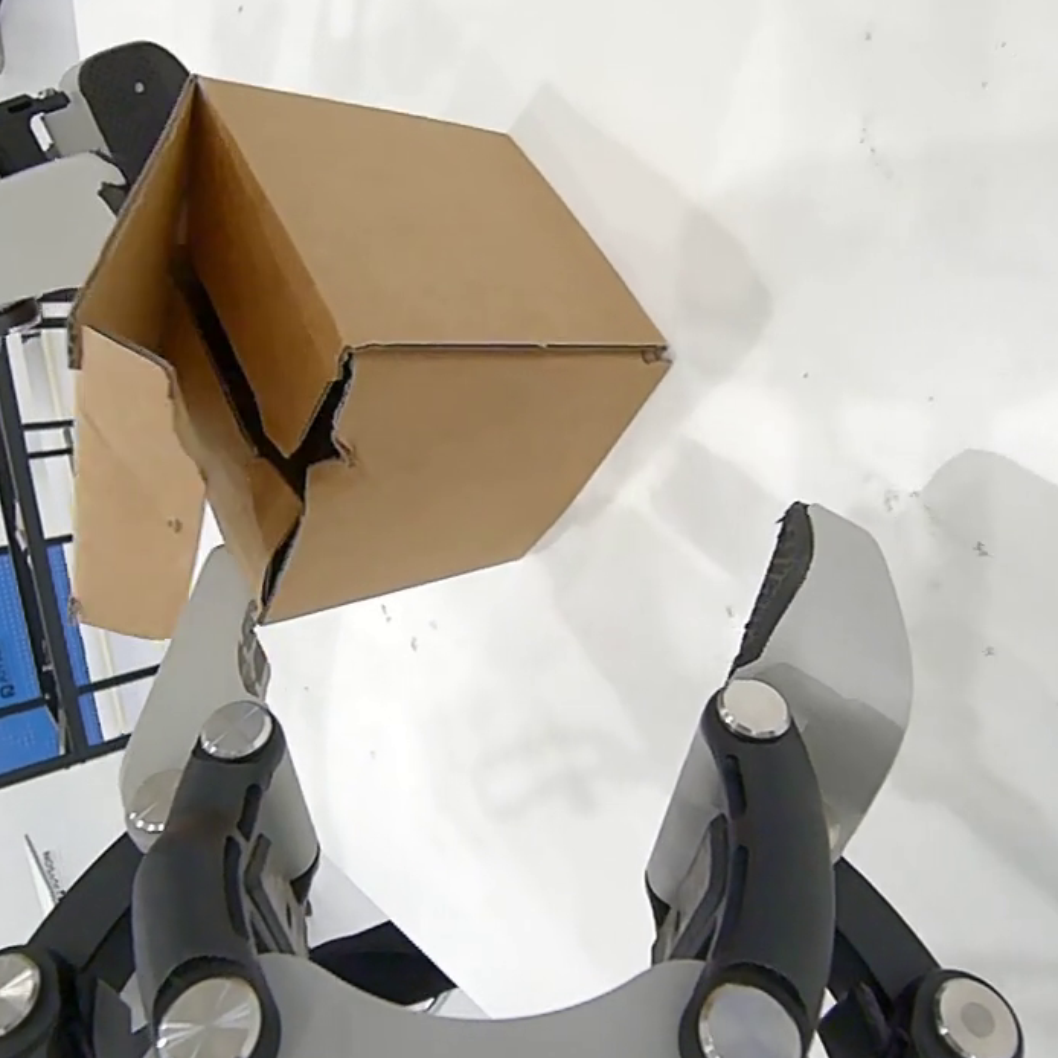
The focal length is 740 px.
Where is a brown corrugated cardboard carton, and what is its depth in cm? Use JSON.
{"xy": [354, 327], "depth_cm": 11.6}
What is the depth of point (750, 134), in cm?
13.7
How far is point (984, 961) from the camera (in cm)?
13.0
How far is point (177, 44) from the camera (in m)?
0.344
